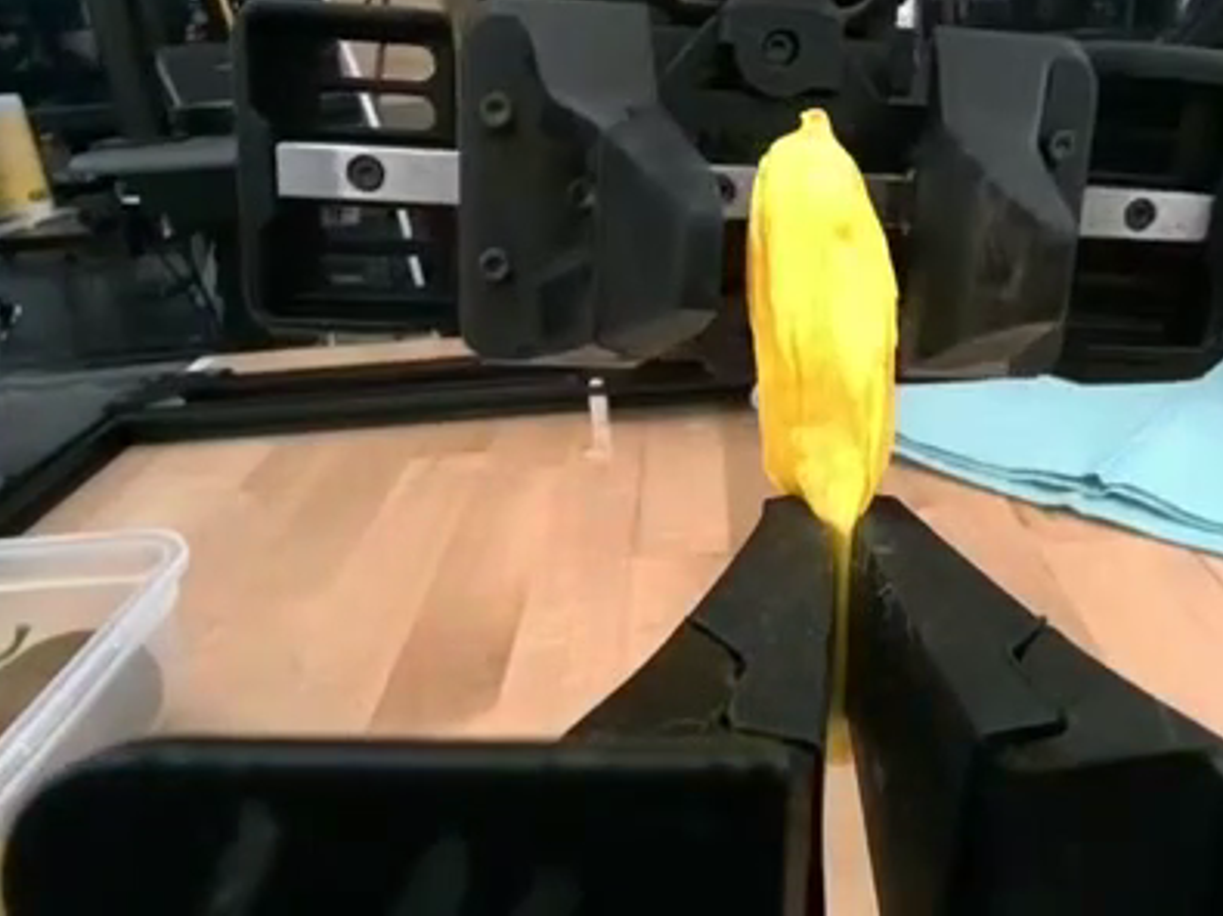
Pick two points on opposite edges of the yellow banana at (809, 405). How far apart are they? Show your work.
Real size ≈ 1.5 cm
Endpoints: (760, 405), (893, 405)
Size in the image = 893 − 760 = 133 px
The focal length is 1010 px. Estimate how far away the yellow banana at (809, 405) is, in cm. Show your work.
Depth = focal length × real size ÷ size in the image = 1010 × 1.5 ÷ 133 = 11.4 cm
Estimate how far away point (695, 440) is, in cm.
59.6
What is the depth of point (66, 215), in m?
1.717
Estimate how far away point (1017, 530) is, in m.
0.477
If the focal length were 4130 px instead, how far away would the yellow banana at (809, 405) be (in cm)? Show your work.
Depth = focal length × real size ÷ size in the image = 4130 × 1.5 ÷ 133 = 46.6 cm
